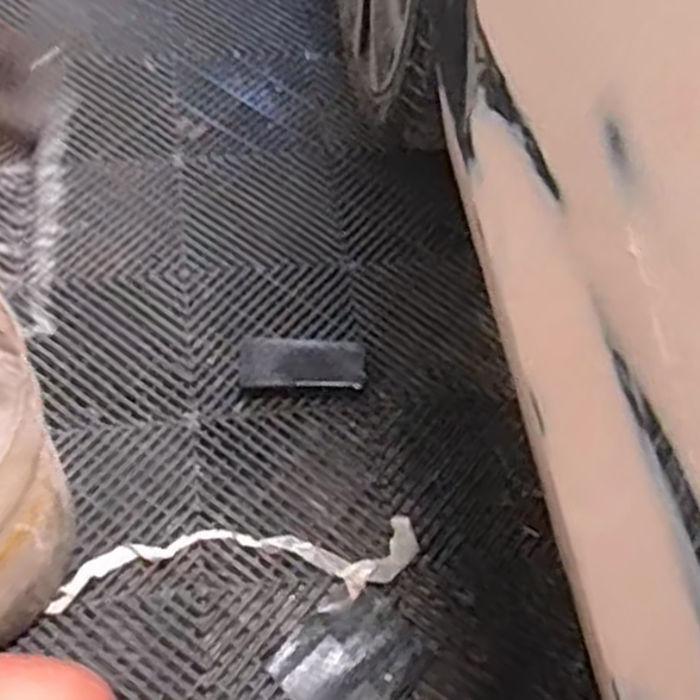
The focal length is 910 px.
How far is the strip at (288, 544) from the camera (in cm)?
94.4
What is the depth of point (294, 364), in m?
1.07
